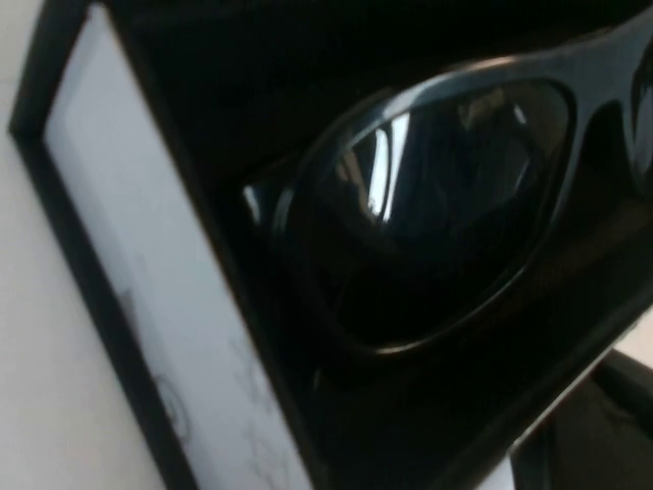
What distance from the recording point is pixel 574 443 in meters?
0.076

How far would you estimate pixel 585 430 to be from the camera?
7.8cm

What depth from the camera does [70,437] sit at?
9.3cm
